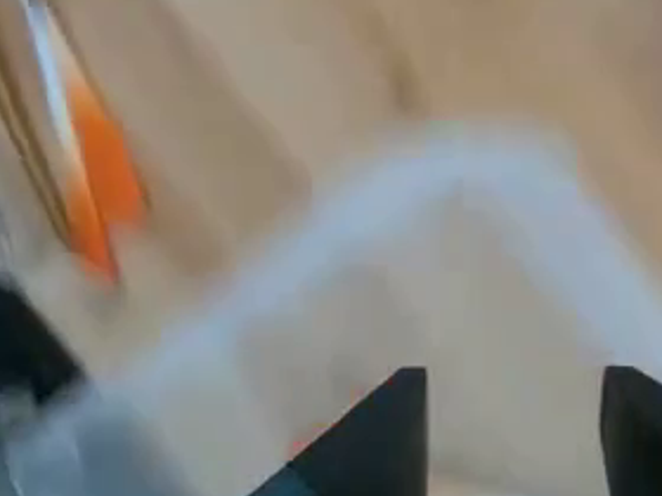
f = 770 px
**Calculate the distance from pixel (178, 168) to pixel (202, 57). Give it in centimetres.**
3.9 cm

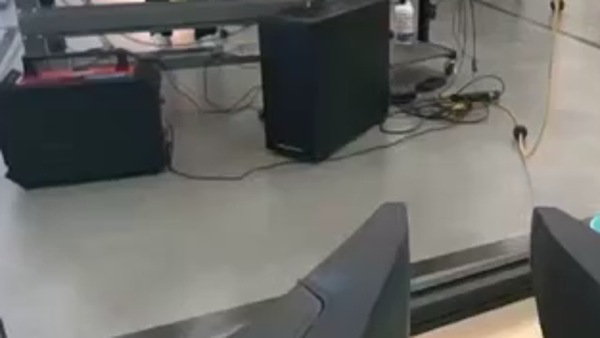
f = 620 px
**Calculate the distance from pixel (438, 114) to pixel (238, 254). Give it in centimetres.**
134.8 cm

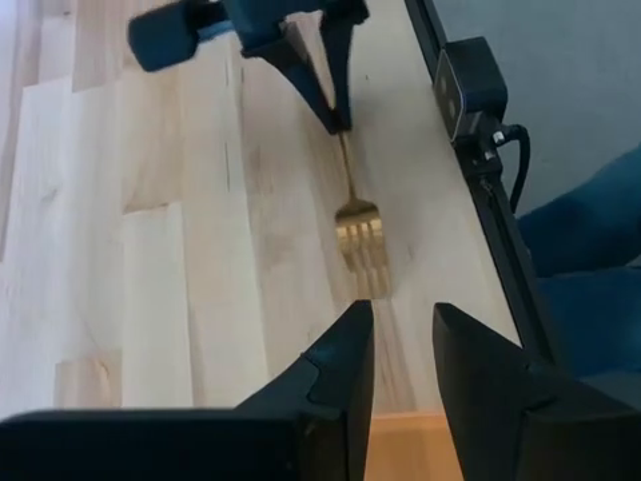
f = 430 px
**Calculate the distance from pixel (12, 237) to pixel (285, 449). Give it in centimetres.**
36.0 cm

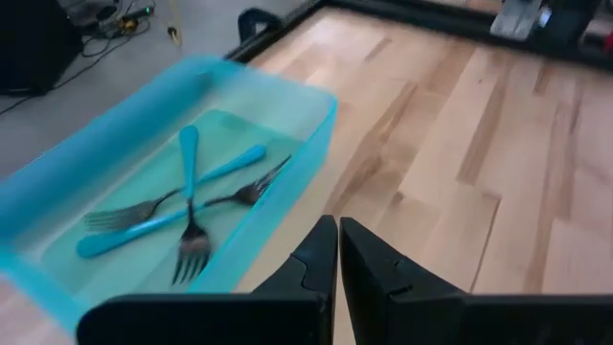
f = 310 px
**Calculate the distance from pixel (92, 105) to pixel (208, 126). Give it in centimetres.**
187.0 cm

